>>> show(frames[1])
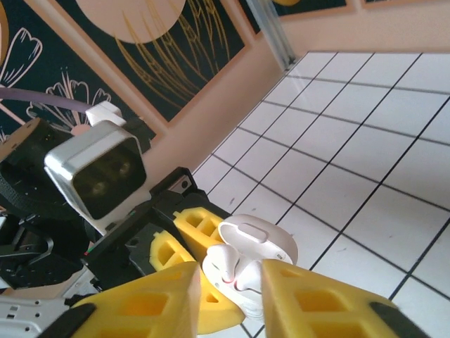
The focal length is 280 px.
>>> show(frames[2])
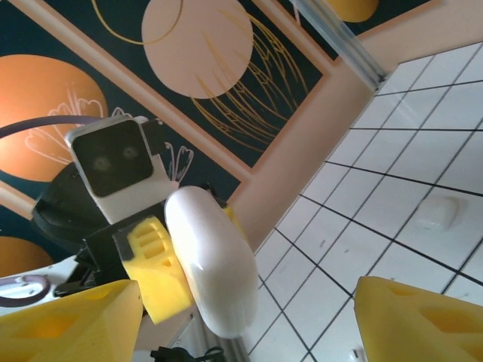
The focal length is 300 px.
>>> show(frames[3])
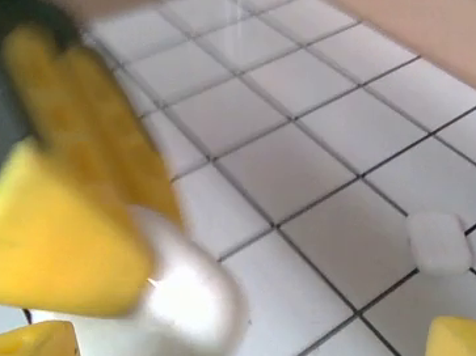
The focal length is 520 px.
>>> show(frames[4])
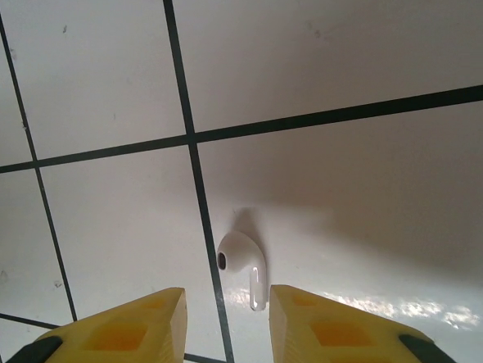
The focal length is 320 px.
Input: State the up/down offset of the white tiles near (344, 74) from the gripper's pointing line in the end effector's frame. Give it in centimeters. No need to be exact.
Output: up 6 cm
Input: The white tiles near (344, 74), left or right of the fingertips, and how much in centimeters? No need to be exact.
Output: right 4 cm
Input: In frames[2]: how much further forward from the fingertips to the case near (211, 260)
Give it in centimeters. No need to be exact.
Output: 1 cm
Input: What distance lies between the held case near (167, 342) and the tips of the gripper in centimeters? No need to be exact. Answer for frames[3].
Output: 2 cm
